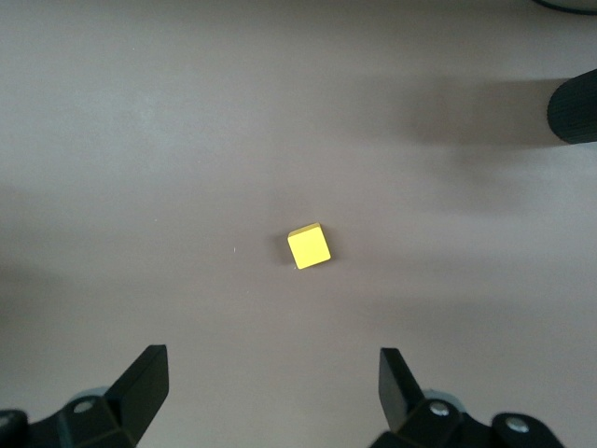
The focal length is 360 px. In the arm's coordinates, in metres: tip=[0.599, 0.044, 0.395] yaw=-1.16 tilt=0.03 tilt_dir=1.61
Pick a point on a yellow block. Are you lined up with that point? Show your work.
Yellow block: at (308, 243)
Spot straight below the gripper: (298, 242)
Gap right in the image ~ 0.014 m
Gap up in the image ~ -0.002 m
Image right, in the arm's axes = (cos(yaw), sin(yaw)) = (cos(-1.16), sin(-1.16)) = (0.399, -0.917)
Image up, in the arm's axes = (-sin(yaw), cos(yaw)) = (0.917, 0.399)
Move = gap right * image right + gap up * image up = 0.014 * (0.399, -0.917) + (-0.002) * (0.917, 0.399) = (0.004, -0.014) m
New position = tip + move = (0.599, 0.044) + (0.004, -0.014) = (0.603, 0.030) m
Length of the move = sqrt(0.004**2 + (-0.014)**2) = 0.015 m
Lined up (within 0.02 m)? 0.015 < 0.02, so yes
